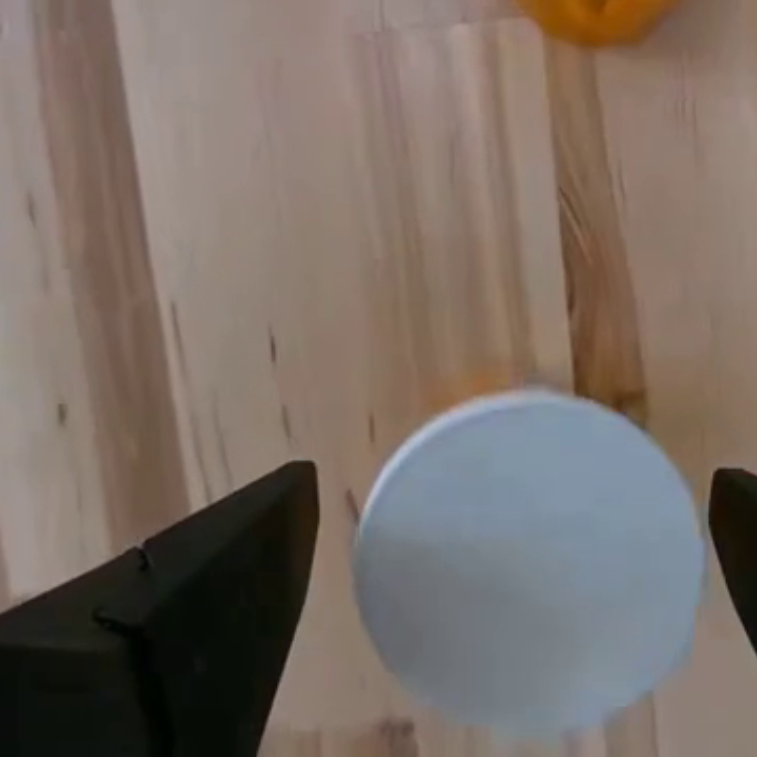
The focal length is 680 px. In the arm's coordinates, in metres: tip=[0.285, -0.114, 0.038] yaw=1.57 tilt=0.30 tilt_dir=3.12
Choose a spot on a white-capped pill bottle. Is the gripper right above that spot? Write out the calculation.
White-capped pill bottle: pixel (526, 558)
Going straight down, the gripper lands at: (525, 503)
Gap right in the image ≈ -0.002 m
Gap up in the image ≈ -0.002 m
Image right, in the arm's axes = (cos(yaw), sin(yaw)) = (cos(1.57), sin(1.57)) = (0.001, 1.000)
Image up, in the arm's axes = (-sin(yaw), cos(yaw)) = (-1.000, 0.001)
Move = gap right × image right + gap up × image up = -0.002 × (0.001, 1.000) + (-0.002) × (-1.000, 0.001) = (0.002, -0.002) m
New position = tip + move = (0.285, -0.114) + (0.002, -0.002) = (0.287, -0.116) m
Length of the move = √(0.002² + (-0.002)²) = 0.003 m
Lined up (within 0.02 m)? 0.003 < 0.02, so yes
